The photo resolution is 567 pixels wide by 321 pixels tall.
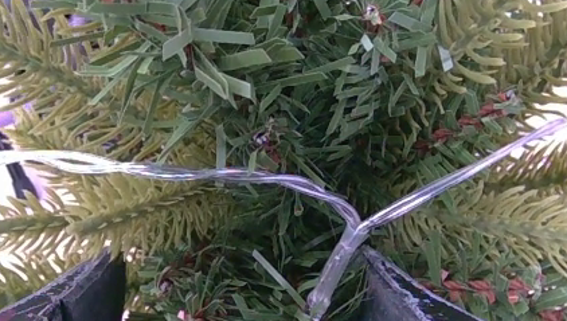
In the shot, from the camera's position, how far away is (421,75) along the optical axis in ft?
0.381

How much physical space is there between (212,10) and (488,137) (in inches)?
2.61

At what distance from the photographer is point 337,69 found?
117mm

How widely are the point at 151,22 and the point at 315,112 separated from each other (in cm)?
3.8

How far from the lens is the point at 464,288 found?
0.421ft

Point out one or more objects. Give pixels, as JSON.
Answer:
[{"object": "light string", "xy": [219, 176]}]

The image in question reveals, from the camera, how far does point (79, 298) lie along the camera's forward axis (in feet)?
0.343

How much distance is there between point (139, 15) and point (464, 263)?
0.087 metres

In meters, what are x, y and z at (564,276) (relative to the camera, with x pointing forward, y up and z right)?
(0.131, -0.026, 0.062)

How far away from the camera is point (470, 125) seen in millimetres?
128

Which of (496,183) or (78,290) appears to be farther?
(496,183)

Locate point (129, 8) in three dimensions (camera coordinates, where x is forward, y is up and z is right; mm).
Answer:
(106, 28, -28)

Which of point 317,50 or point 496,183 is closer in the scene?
point 317,50

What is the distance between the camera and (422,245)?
13.1cm

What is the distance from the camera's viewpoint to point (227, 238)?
0.133m

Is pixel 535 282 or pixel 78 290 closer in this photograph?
pixel 78 290

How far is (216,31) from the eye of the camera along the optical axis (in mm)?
108

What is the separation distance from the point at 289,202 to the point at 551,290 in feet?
0.200
